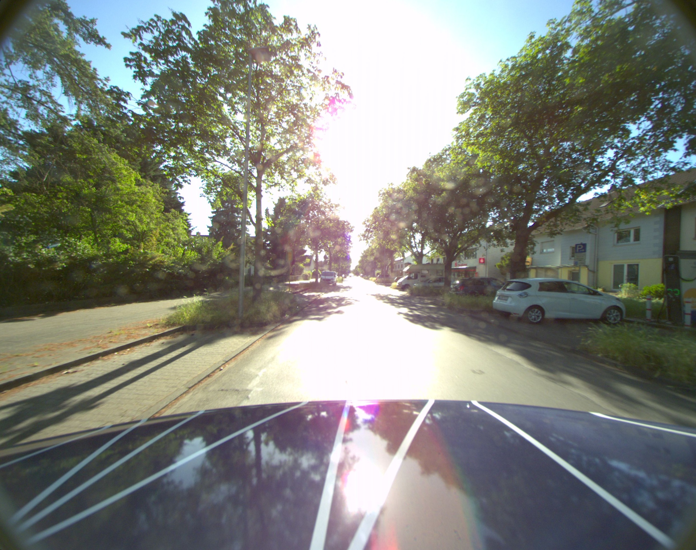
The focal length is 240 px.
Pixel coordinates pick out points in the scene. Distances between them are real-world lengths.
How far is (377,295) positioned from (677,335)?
13966 millimetres

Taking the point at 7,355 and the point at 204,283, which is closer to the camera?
the point at 7,355

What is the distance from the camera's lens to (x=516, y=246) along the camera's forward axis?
11.5 meters

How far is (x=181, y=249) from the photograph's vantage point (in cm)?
1612

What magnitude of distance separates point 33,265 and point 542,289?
1586 centimetres

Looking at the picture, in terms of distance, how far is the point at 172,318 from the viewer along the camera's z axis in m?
6.78

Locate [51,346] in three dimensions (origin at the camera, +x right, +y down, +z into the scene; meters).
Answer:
(-5.85, 1.35, 4.80)

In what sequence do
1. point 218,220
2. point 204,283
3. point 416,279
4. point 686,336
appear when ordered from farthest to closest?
point 218,220 → point 416,279 → point 204,283 → point 686,336

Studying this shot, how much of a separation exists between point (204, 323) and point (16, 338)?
3436 mm

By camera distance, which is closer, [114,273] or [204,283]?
[114,273]

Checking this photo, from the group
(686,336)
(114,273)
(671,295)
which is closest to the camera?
(686,336)

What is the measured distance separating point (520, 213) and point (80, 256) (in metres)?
17.9

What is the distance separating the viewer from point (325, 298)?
55.0ft

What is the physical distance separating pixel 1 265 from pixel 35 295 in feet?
4.00

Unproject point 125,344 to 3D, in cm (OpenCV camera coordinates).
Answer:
(-465, 138, 507)

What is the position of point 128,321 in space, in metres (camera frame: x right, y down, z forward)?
(-6.47, 1.27, 7.16)

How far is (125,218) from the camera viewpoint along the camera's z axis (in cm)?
1016

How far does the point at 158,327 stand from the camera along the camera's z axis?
247 inches

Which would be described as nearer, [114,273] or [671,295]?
[671,295]

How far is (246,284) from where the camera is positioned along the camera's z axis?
72.0ft

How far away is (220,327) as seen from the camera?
6779mm

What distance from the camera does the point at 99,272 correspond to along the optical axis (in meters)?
9.17

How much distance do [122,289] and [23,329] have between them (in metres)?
4.76
